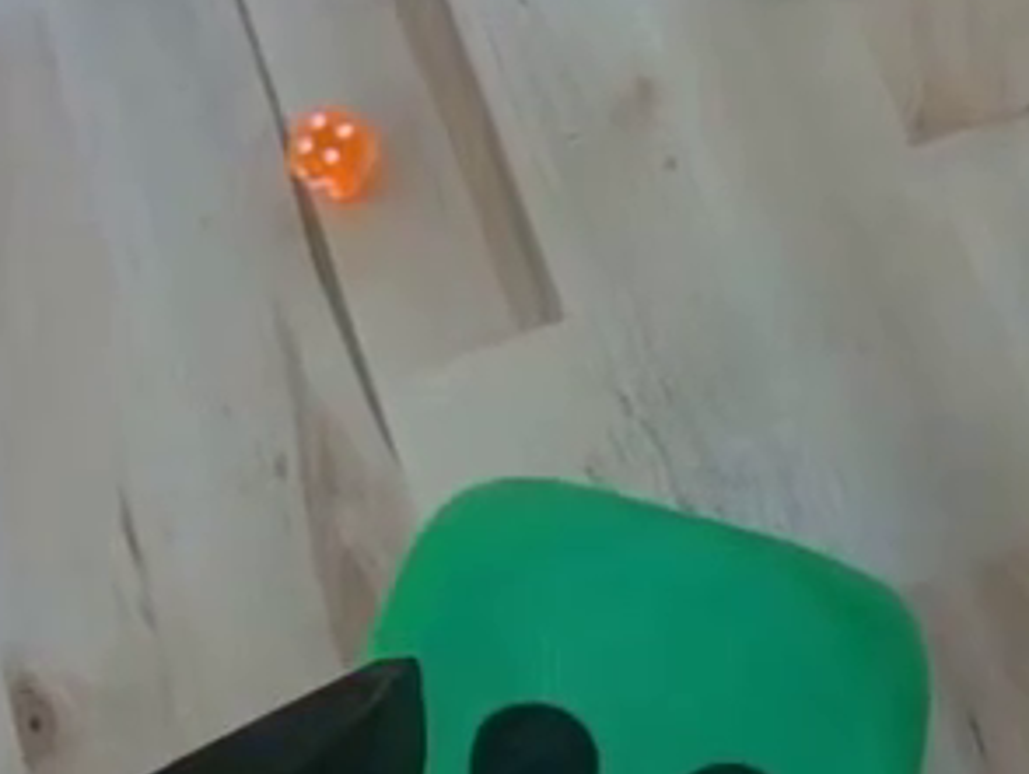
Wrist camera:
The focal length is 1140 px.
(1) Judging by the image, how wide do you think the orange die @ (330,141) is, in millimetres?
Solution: 18
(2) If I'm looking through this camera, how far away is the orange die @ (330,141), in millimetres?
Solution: 239
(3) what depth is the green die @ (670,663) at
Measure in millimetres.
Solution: 153
